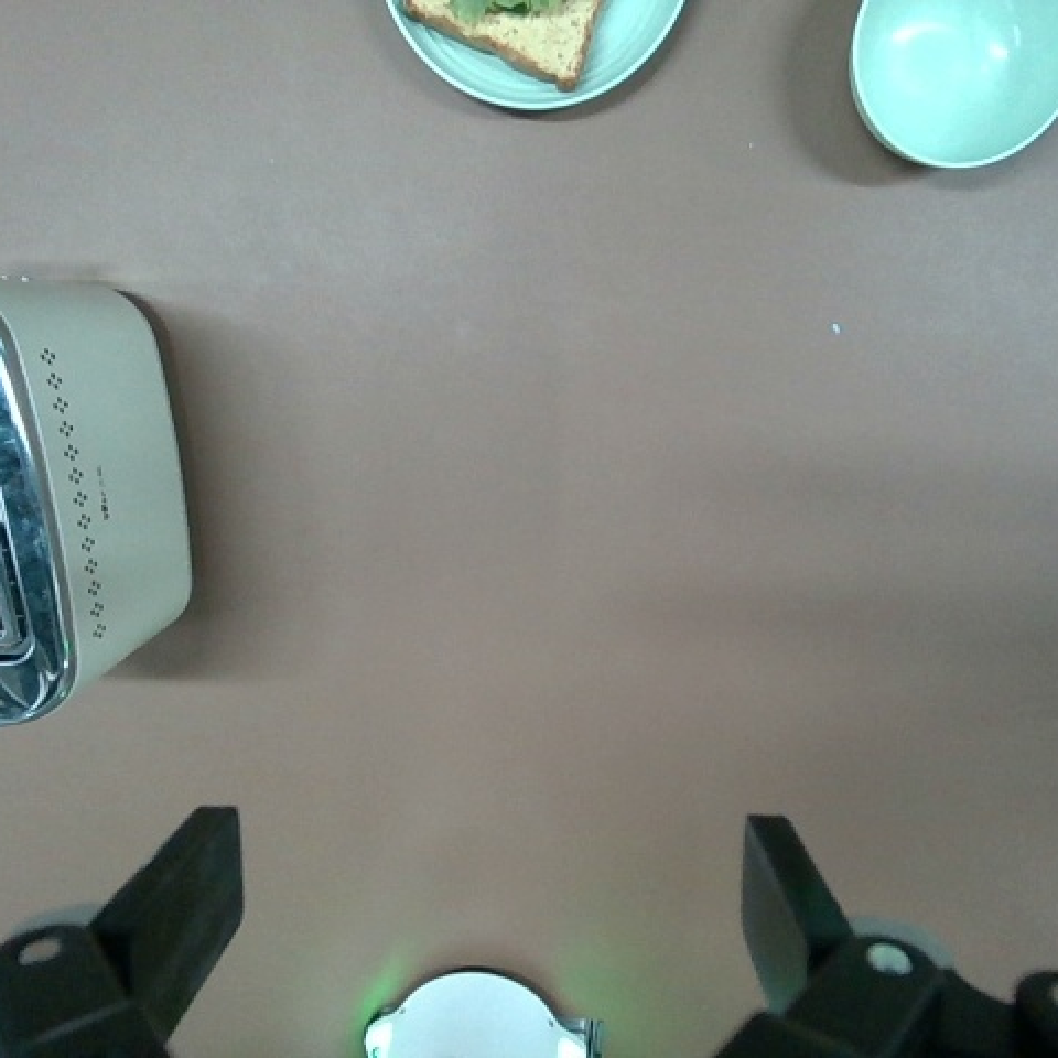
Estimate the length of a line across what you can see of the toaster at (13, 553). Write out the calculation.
Real size ≈ 24.8 cm
Edges: (13, 278), (13, 721)
Apparent size = 721 - 278 = 443 px
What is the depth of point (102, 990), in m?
0.10
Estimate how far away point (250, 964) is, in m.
0.72
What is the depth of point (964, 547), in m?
0.62
